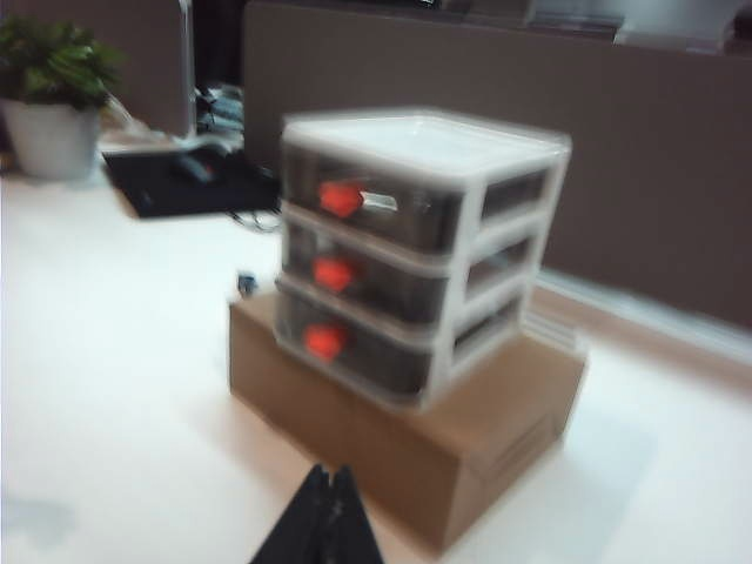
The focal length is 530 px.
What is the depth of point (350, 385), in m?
0.34
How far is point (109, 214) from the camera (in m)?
0.82
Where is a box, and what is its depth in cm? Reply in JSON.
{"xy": [431, 467], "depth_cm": 31.3}
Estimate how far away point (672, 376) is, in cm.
57.7
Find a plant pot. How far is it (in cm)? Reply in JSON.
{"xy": [53, 135], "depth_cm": 88.9}
